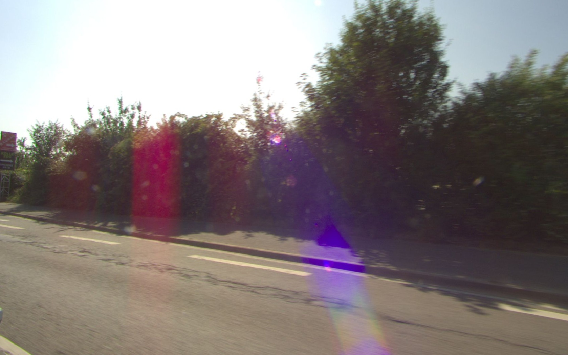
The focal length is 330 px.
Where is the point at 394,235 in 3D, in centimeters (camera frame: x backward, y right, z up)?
(-853, 287, -146)

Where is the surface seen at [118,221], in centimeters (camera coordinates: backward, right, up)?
(-1339, -651, -169)

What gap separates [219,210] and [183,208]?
6.77 ft

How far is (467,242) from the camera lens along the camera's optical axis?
7493 mm

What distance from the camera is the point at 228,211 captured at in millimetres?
13200

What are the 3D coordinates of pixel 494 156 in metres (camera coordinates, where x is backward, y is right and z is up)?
(-7.18, 4.65, 0.45)

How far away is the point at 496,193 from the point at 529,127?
5.51 ft

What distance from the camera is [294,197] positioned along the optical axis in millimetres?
10782

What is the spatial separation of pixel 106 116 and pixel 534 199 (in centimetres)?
1795

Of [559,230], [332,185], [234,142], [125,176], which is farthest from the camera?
[125,176]

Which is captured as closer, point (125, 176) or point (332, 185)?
point (332, 185)

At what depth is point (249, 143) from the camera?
1346cm

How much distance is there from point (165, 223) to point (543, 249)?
11386mm

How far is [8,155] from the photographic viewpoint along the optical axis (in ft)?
93.2

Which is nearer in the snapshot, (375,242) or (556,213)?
(556,213)

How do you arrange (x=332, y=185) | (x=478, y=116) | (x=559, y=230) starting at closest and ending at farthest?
(x=559, y=230)
(x=478, y=116)
(x=332, y=185)

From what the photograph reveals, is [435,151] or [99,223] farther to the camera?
[99,223]

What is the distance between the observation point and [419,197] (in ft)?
27.0

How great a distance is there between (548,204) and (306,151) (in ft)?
20.6

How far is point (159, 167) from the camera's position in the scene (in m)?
14.9

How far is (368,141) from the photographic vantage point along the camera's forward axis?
355 inches

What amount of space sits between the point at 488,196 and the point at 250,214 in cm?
720

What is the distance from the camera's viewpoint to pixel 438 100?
33.2 ft
